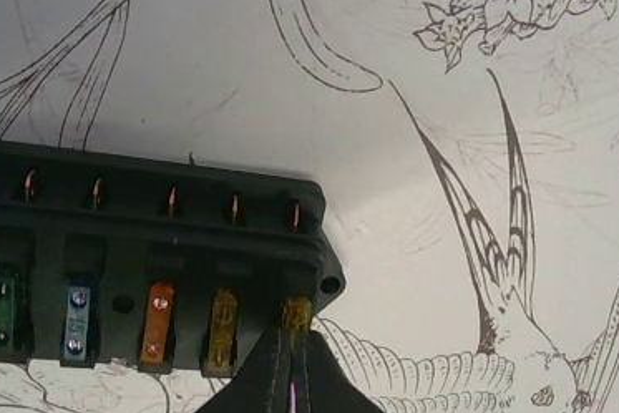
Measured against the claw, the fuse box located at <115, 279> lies left.
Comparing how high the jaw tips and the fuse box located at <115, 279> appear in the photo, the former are lower.
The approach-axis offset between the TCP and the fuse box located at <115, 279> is 0.011 meters.
